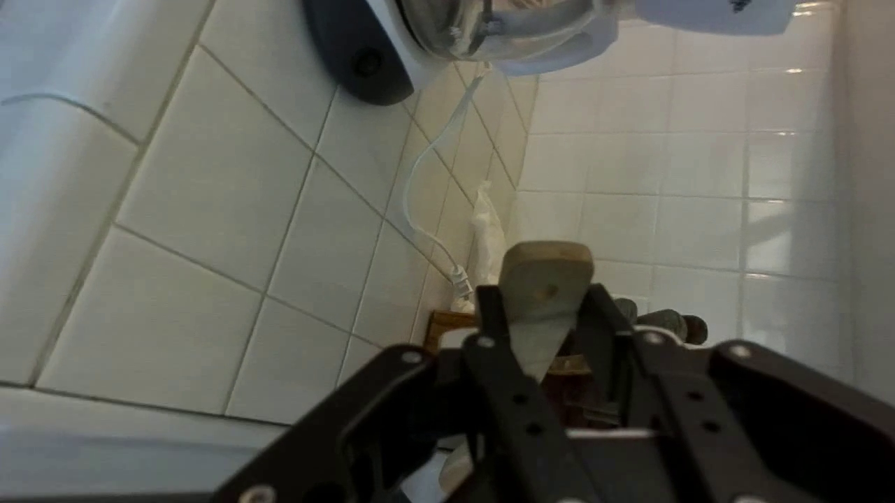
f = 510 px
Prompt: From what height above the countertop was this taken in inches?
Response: 10.0 inches

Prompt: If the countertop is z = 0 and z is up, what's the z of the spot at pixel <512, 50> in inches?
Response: 4.3 inches

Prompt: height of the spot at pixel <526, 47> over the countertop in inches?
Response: 4.8 inches

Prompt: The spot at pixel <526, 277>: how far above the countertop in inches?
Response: 8.3 inches

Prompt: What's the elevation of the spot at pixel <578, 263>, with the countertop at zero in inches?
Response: 8.8 inches

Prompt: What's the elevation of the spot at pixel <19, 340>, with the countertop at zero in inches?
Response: 0.0 inches

